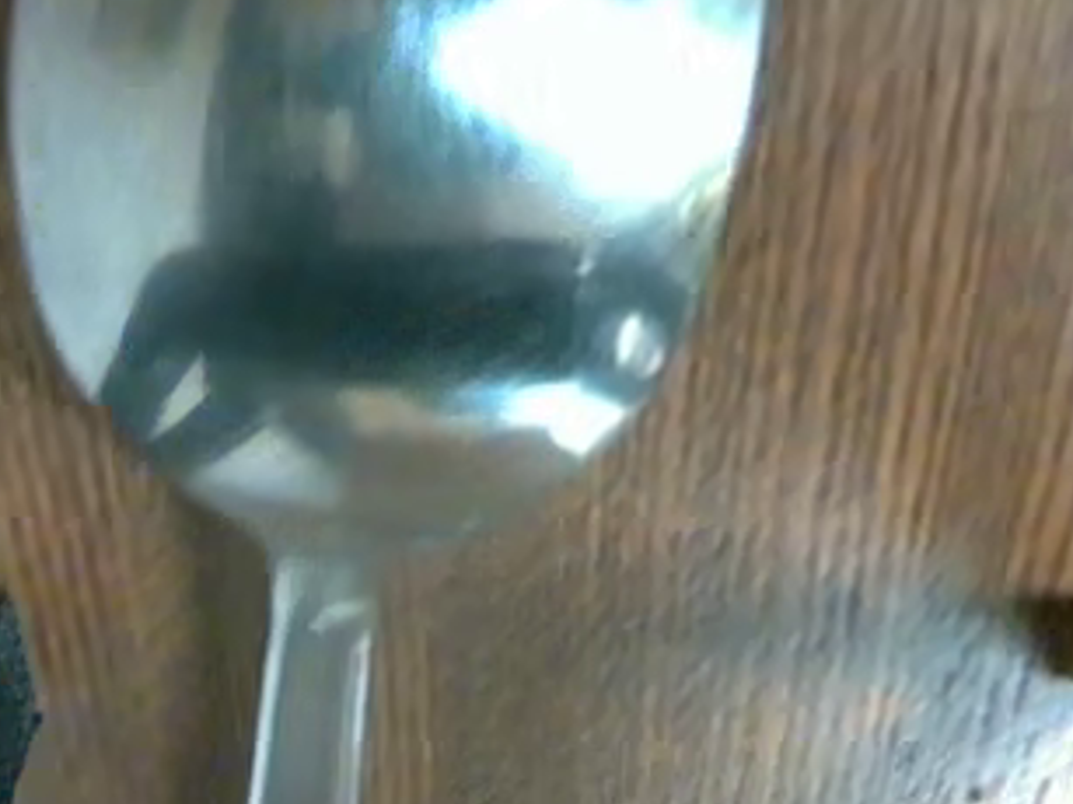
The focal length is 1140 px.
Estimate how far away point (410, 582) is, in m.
0.094
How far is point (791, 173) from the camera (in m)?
0.079
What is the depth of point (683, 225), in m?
0.075
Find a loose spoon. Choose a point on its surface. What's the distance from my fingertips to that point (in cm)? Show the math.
Where the fingertips would meet: at (546, 663), depth ≈ 9.5 cm
Loose spoon: at (386, 148), depth ≈ 7.0 cm
Forward = object depth - fingertip depth = 7.0 - 9.5 = -2.5 cm
Right of the fingertips ≈ -1.0 cm
Down from the fingertips ≈ -4.1 cm
Distance = √(forward² + right² + down²) = √((-2.5)² + (-1.0)² + (-4.1)²) = 4.9 cm
